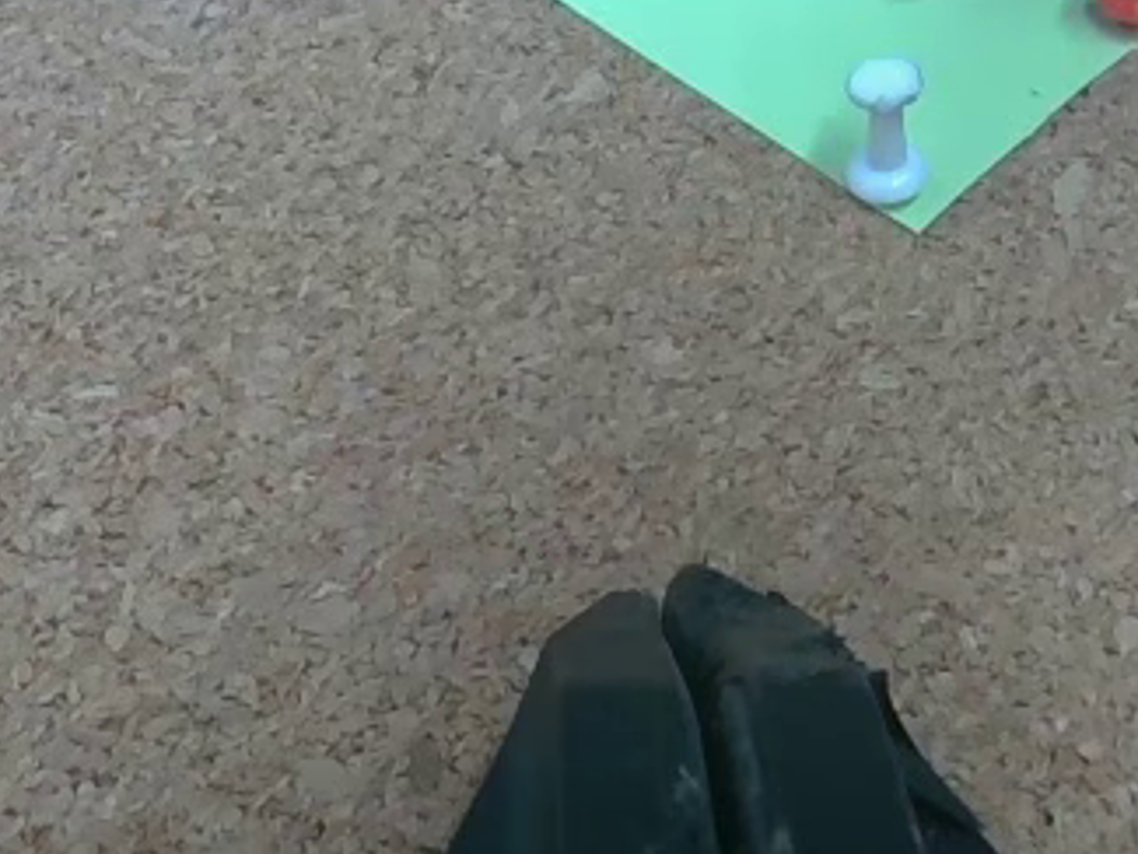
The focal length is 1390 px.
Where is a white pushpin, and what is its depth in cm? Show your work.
Pixel: (887, 173)
Edge pixels: (887, 61), (887, 208)
Span in the image = 208 − 61 = 147 px
True span ≈ 1.4 cm
Distance from the camera = focal length × true span / span in the image = 1390 × 1.4 / 147 = 13.2 cm
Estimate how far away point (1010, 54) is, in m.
0.15
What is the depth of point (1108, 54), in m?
0.15
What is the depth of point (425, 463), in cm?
11.7
